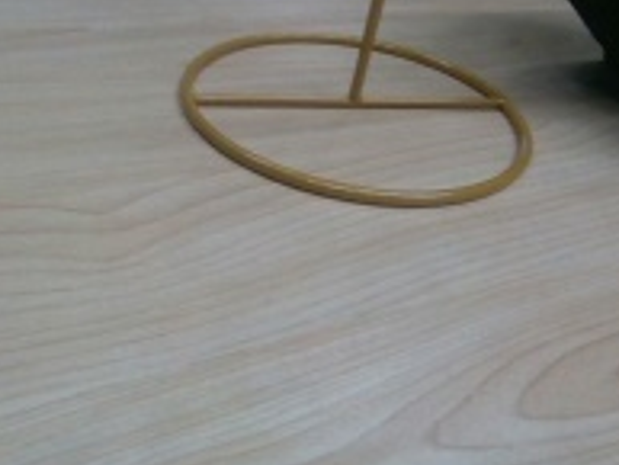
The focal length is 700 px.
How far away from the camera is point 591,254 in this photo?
0.260m

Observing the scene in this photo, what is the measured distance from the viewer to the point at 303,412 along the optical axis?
0.180m

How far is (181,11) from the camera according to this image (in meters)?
0.399

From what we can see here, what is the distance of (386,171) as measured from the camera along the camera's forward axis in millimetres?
284

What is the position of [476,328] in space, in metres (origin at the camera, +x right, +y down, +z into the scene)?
(0.050, 0.029, 0.218)

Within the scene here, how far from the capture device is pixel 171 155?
27.0cm

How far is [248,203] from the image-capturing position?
0.252 meters

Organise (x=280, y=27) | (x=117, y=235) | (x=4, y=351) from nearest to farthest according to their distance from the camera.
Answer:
(x=4, y=351) → (x=117, y=235) → (x=280, y=27)

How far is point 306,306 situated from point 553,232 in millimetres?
109

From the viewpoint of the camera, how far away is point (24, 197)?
0.232 m

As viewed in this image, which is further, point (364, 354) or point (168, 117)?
point (168, 117)

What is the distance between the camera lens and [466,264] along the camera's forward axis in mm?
243

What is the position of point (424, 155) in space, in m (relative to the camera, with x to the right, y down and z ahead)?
(0.048, -0.033, 0.300)

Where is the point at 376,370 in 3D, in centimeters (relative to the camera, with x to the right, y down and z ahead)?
(1.8, 3.8, 19.7)

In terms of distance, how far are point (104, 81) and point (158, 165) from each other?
75 millimetres

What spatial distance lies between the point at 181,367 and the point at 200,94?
0.515 feet

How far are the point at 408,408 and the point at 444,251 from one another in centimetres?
7.4

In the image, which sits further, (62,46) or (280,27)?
(280,27)

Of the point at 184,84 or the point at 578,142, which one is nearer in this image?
the point at 184,84

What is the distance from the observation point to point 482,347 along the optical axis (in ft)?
0.694

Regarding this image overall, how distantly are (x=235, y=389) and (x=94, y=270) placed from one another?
0.061 meters

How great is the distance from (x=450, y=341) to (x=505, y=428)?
31 millimetres

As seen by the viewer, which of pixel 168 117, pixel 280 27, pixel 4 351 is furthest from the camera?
pixel 280 27
